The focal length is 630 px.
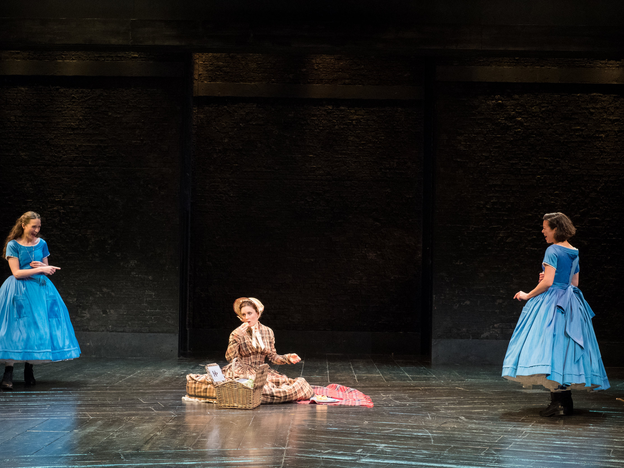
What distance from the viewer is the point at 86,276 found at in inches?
327

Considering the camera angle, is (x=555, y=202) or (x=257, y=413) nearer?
(x=257, y=413)

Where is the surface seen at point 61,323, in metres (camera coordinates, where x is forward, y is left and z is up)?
(5.87, 2.35, -0.84)

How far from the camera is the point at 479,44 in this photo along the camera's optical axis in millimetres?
6984

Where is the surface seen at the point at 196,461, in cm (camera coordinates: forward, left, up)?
(339, 62, -123)

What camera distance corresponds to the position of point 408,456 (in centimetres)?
359

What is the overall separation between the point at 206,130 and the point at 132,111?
1223 millimetres

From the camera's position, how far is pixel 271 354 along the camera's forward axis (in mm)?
5142

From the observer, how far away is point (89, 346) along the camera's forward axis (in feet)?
26.9

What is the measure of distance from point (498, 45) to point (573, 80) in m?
2.01

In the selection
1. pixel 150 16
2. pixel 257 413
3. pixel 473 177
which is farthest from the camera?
pixel 473 177

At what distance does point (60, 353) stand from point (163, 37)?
11.6ft

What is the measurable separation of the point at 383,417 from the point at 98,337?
4867 mm

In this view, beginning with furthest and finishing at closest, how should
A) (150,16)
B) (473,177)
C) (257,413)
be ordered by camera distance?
(473,177) → (150,16) → (257,413)

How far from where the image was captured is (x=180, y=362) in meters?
7.82

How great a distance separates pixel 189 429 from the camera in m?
4.16

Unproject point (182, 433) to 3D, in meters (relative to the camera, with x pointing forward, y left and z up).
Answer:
(4.04, 0.84, -1.28)

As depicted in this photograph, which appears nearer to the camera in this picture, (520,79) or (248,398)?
(248,398)

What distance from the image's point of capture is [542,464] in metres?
3.51

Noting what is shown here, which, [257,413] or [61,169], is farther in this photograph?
[61,169]

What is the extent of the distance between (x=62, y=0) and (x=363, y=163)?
4.51 m

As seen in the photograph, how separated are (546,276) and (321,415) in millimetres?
2022

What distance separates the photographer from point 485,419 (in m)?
4.68
